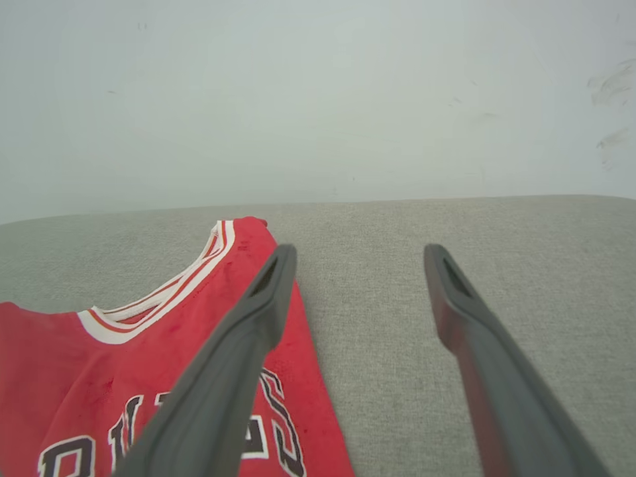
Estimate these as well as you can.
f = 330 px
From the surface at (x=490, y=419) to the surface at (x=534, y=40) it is 22 inches.
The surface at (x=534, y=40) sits 16 inches from the camera.
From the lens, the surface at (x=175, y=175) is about 26 inches away.
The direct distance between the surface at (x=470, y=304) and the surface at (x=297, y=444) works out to 6 inches.
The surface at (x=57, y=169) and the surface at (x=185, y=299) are 26 inches apart.
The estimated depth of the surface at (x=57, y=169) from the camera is 28 inches.
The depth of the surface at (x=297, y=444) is 7 inches.
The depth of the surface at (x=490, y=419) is 2 inches.
